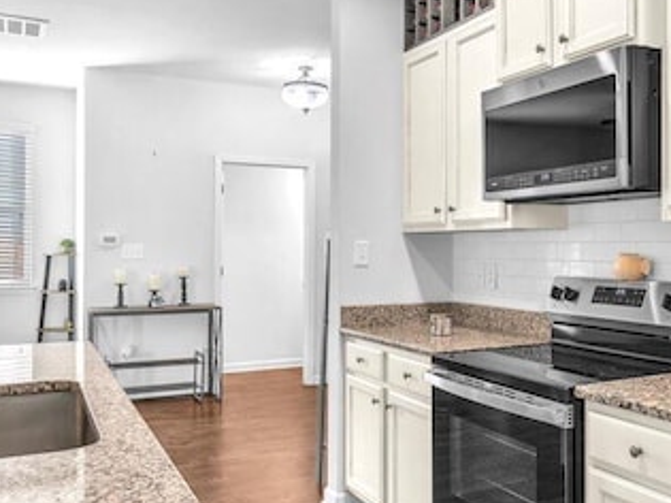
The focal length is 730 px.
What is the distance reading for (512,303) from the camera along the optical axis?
3.25 m

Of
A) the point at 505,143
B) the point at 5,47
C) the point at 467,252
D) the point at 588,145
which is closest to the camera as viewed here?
the point at 588,145

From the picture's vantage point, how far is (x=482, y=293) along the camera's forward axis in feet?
11.4

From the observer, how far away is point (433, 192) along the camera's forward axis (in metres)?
3.31

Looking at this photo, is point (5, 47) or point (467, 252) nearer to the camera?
point (467, 252)

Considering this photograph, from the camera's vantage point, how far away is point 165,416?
18.5 feet

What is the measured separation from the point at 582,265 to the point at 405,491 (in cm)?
114

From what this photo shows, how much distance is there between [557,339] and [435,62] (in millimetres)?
1376

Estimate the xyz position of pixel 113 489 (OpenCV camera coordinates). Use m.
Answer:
(-0.32, 0.34, 1.10)

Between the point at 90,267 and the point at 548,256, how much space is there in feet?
13.8

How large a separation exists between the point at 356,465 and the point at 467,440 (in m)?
1.07

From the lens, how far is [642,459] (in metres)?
1.72

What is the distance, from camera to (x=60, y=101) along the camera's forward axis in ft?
22.3

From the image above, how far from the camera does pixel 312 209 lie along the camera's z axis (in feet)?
22.7

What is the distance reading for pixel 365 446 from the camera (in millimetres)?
3240

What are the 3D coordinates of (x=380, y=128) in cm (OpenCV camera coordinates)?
(23, -60, 357)

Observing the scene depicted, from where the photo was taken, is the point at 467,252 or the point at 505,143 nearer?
the point at 505,143

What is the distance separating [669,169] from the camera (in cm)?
202

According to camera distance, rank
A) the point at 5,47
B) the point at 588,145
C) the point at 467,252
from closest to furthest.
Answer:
the point at 588,145
the point at 467,252
the point at 5,47

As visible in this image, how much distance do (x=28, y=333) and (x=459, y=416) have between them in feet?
17.3

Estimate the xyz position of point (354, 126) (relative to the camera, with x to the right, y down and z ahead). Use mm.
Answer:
(101, -596, 3524)

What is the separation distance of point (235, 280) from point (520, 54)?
5241mm

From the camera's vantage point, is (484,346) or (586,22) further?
(484,346)
